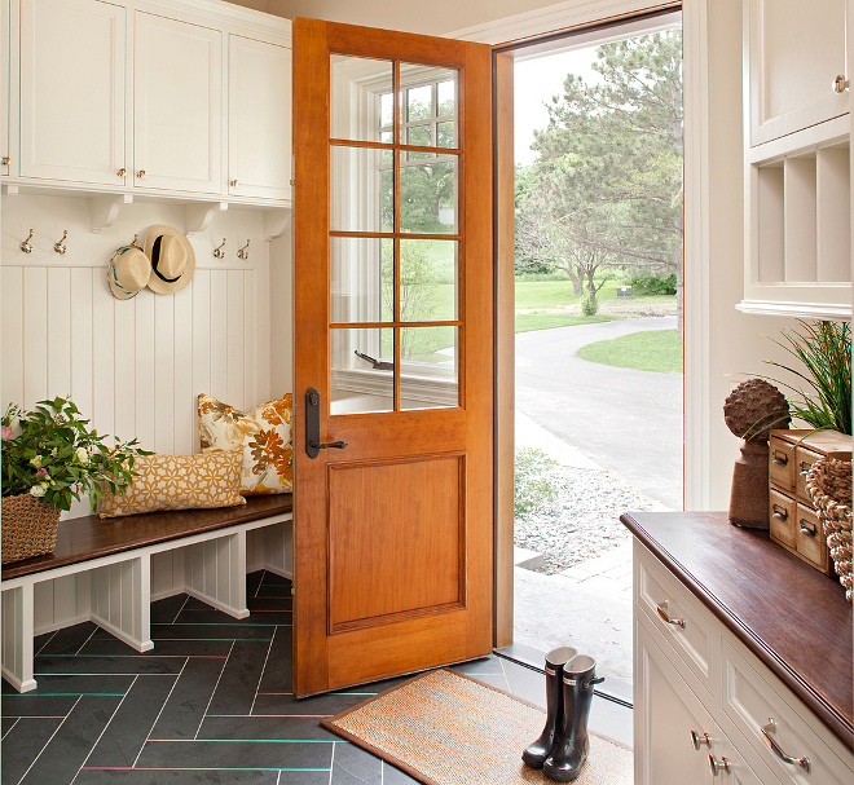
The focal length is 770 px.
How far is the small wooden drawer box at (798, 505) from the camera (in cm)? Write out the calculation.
Opposite edges: (833, 430), (827, 575)
Actual span: about 29.6 cm
Span in pixels = sqrt((833 - 827)^2 + (575 - 430)^2) = 145 px
Depth = focal length * actual span / span in pixels = 770 * 29.6 / 145 = 157.2 cm
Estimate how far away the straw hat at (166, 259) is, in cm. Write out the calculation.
Opposite edges: (168, 226), (168, 294)
Actual span: about 29.5 cm
Span in pixels = 294 - 226 = 68 px
Depth = focal length * actual span / span in pixels = 770 * 29.5 / 68 = 334.0 cm
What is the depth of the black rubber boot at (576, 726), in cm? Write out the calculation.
Opposite edges: (587, 655), (561, 782)
Actual span: about 37.4 cm
Span in pixels = sqrt((587 - 561)^2 + (782 - 655)^2) = 130 px
Depth = focal length * actual span / span in pixels = 770 * 37.4 / 130 = 221.5 cm
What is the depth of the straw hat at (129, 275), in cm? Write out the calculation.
Opposite edges: (130, 244), (129, 298)
Actual span: about 22.2 cm
Span in pixels = sqrt((130 - 129)^2 + (298 - 244)^2) = 54 px
Depth = focal length * actual span / span in pixels = 770 * 22.2 / 54 = 316.6 cm
